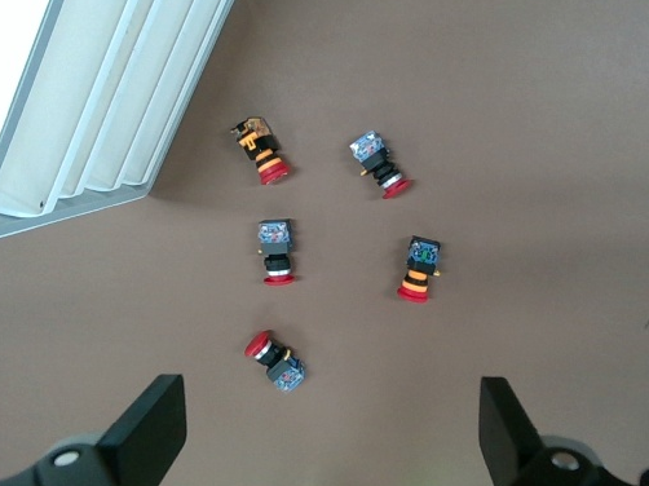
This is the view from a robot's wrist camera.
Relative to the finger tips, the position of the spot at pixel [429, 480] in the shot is lower.
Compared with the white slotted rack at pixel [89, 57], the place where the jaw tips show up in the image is lower.
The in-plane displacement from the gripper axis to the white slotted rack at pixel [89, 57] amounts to 20.1 cm to the left and 16.5 cm up.
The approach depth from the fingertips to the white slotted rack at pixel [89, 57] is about 23.5 cm.
